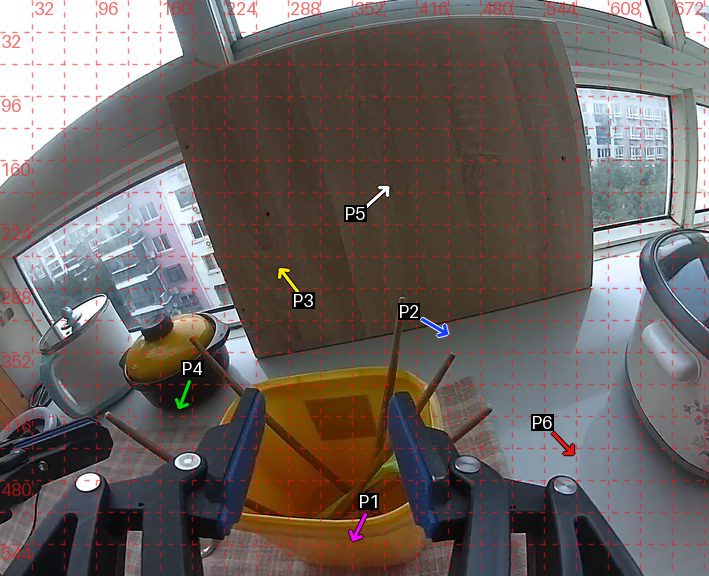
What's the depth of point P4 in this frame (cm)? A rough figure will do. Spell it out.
forty-three centimetres
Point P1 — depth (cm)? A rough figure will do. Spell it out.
fifteen centimetres
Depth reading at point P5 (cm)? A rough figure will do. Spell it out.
forty-one centimetres
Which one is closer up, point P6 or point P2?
point P6
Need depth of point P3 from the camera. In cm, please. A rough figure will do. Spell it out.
forty-five centimetres
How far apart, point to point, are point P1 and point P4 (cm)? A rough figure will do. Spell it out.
thirty-eight centimetres
